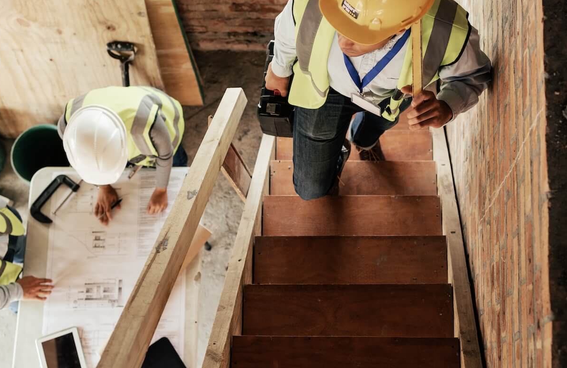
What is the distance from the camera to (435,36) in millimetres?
2408

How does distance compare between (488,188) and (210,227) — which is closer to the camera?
(488,188)

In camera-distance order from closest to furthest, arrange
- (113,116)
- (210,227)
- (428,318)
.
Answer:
1. (428,318)
2. (113,116)
3. (210,227)

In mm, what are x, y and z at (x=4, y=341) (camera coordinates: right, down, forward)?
(-2244, 1270, 5047)

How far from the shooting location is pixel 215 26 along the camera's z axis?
5.51 m

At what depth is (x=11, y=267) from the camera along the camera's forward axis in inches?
163

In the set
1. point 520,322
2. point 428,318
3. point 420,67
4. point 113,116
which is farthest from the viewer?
point 113,116

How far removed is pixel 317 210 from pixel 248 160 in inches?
66.8

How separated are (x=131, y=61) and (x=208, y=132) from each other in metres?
2.15

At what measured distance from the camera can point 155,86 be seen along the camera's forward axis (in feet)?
17.3

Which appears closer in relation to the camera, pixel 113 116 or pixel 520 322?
pixel 520 322

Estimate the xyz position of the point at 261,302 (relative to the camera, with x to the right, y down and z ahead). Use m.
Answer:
(-0.12, 0.65, 3.37)

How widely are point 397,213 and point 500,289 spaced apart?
1.41 meters

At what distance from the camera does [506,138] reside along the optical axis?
2305 millimetres

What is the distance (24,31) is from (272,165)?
227cm

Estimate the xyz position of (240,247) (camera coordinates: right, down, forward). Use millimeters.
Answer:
(-247, 370, 3553)

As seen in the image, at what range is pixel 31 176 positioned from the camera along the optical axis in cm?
532

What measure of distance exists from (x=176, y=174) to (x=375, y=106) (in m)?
1.73

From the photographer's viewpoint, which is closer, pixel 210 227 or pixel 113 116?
pixel 113 116

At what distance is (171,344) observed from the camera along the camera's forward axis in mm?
3766

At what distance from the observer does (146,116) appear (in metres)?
3.92

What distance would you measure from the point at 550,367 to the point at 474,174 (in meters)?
1.57

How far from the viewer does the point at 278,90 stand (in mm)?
3177
